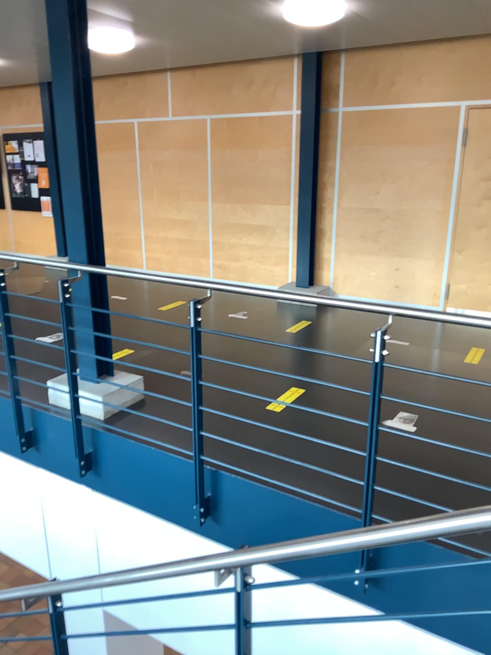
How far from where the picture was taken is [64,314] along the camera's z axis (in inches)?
117

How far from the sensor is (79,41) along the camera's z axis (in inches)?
119

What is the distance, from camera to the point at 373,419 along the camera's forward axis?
2135mm

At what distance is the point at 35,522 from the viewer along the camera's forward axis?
12.5 feet

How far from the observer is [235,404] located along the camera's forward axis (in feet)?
11.3

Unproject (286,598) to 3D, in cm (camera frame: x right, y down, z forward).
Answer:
(20, 132, 254)

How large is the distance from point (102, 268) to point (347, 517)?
5.89 ft

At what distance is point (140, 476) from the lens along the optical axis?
122 inches

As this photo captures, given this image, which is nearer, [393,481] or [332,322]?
[393,481]

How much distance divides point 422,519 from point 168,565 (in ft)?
2.57

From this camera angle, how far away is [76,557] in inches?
143

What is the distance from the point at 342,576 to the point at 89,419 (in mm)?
1698

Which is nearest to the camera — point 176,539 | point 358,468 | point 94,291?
point 358,468

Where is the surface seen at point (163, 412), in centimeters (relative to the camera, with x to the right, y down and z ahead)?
(-51, 58, 338)

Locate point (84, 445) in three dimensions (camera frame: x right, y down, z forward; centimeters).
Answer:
(-99, 77, 332)

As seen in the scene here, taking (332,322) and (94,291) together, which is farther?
(332,322)

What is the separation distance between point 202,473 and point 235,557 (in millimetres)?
1554

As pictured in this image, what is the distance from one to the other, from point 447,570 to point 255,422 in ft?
4.43

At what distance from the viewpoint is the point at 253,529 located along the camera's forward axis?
2727 millimetres

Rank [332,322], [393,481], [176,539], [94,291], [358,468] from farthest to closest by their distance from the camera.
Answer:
1. [332,322]
2. [94,291]
3. [176,539]
4. [358,468]
5. [393,481]

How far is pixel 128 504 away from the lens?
3213 millimetres

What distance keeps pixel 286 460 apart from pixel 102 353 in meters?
1.28
